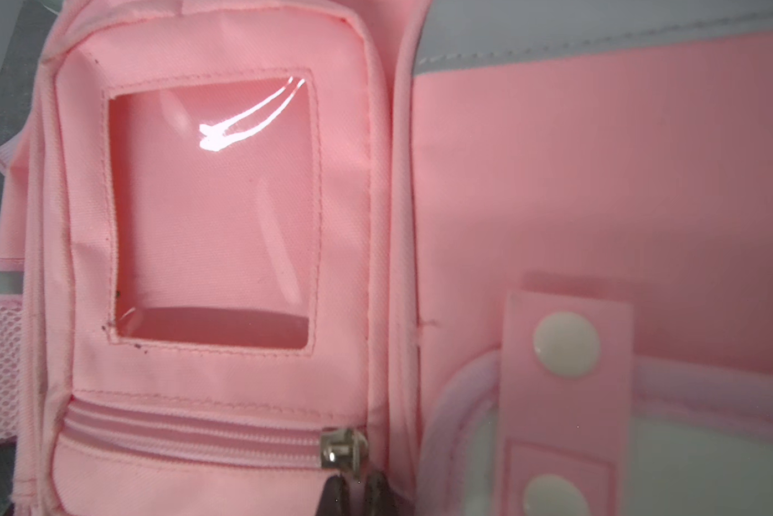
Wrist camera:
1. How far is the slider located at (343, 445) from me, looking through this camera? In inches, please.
3.5 inches.
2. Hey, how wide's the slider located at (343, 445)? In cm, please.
1.2 centimetres.
